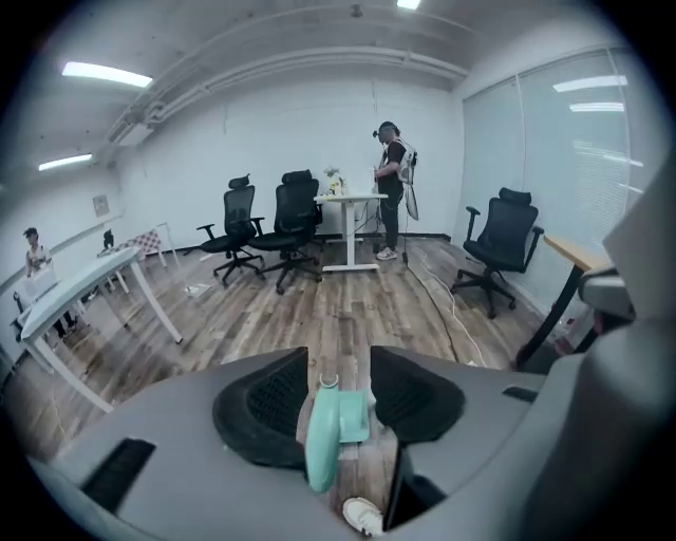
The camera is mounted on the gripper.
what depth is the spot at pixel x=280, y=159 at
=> It's roughly 208.3 cm from the lens.
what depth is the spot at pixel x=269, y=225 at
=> It's roughly 259.3 cm from the lens.
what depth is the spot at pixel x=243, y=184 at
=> It's roughly 163.5 cm from the lens.
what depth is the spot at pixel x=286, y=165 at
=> It's roughly 213.3 cm from the lens.
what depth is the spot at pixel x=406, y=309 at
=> It's roughly 115.1 cm from the lens.
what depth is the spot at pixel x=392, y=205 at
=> It's roughly 171.7 cm from the lens.
